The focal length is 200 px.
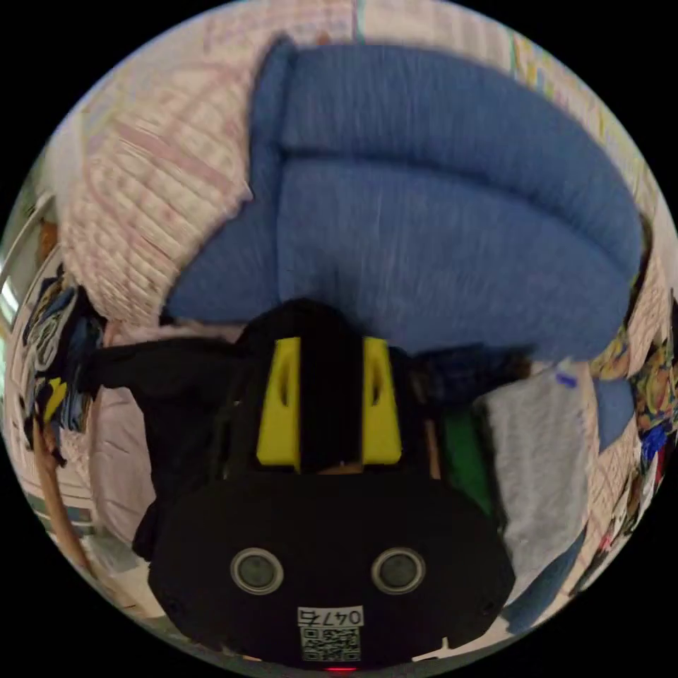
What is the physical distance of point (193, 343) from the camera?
0.51 m
